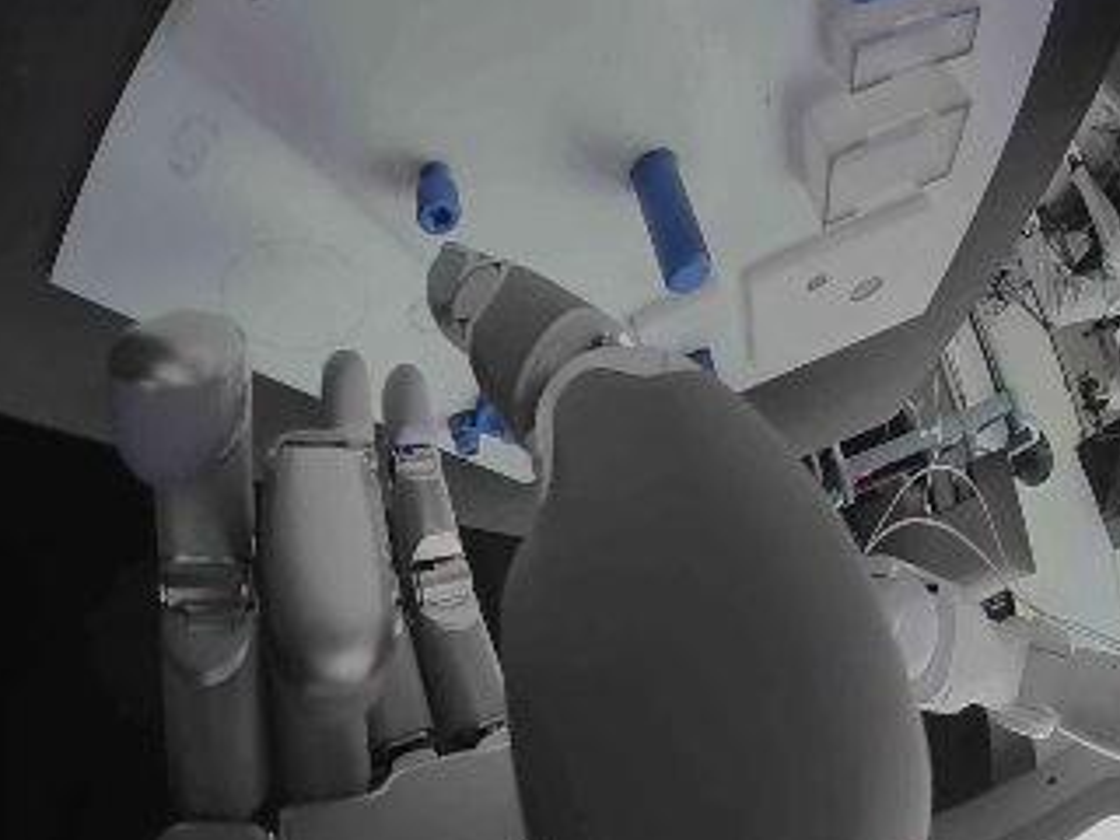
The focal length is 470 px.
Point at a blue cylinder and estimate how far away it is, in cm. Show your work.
Position in the image: (663, 201)
Endpoints: (648, 152), (693, 288)
Size in the image = √((693 − 648)² + (288 − 152)²) = 143 px
Physical size ≈ 4.1 cm
Depth = focal length × physical size ÷ size in the image = 470 × 4.1 ÷ 143 = 13.5 cm
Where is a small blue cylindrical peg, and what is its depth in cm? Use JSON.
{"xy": [435, 194], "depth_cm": 12.1}
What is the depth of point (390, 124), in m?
0.11
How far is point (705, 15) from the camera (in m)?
0.11
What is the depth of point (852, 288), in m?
0.24
